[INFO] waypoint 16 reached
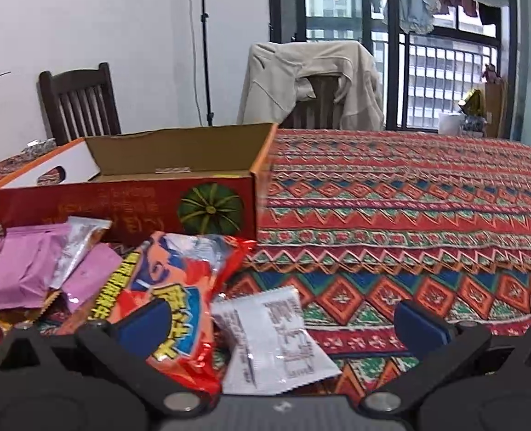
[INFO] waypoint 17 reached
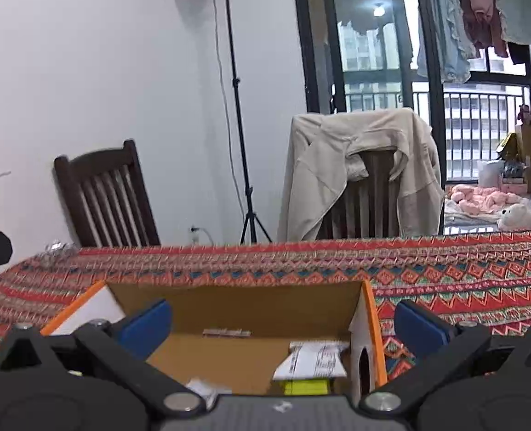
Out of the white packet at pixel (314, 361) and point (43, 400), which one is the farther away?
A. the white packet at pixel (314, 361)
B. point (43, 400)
A.
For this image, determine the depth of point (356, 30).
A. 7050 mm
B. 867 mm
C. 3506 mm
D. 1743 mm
D.
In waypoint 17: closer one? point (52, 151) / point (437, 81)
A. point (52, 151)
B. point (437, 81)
A.
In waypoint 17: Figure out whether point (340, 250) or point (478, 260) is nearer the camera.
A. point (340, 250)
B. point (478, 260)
B.
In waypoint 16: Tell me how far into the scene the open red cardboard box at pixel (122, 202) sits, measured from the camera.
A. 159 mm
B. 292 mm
B.
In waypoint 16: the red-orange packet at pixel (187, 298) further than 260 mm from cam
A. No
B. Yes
A.
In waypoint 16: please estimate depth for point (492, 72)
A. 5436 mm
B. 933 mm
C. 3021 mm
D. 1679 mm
C.
